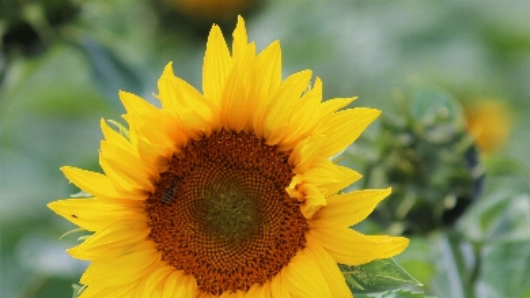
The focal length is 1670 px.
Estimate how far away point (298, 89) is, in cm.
77.8
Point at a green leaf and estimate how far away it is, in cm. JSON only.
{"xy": [377, 276], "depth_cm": 77.9}
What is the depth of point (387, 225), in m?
1.027
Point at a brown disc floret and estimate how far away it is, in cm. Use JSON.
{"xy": [227, 211], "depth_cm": 83.4}
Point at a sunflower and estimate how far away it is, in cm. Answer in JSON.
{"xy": [226, 211], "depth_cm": 83.4}
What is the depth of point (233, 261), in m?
0.819
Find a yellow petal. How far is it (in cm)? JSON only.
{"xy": [356, 245], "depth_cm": 77.8}
